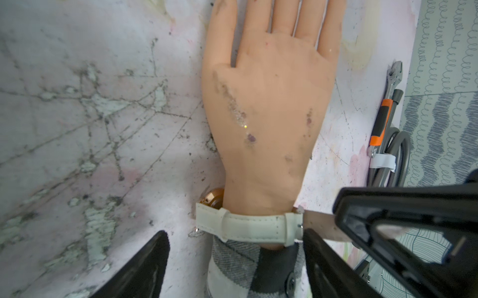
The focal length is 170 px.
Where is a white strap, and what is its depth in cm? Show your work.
Pixel: (276, 229)
Opposite edges: (196, 220), (302, 231)
Size in the image = √((302 - 196)² + (231 - 220)²) = 107 px
Real size ≈ 6.4 cm
Depth = focal length × real size / size in the image = 170 × 6.4 / 107 = 10.2 cm
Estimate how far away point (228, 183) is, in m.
0.11
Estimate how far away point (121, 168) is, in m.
0.09
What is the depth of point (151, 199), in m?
0.10
